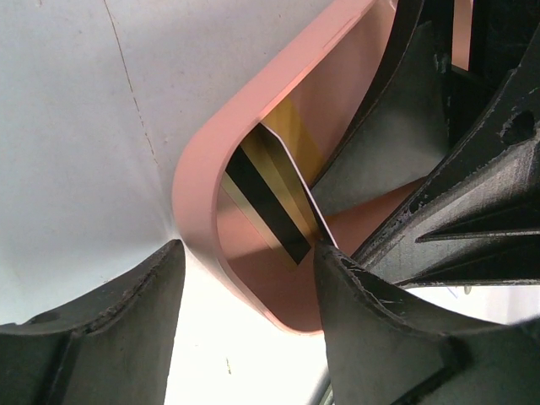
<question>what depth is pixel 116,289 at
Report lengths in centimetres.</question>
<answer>I'd say 9.0 cm.</answer>
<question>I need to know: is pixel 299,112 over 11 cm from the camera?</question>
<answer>yep</answer>
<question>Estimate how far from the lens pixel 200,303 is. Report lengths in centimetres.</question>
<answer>Its depth is about 16.7 cm.</answer>
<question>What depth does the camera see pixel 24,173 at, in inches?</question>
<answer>Approximately 4.6 in.</answer>
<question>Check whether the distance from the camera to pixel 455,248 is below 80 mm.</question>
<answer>nope</answer>
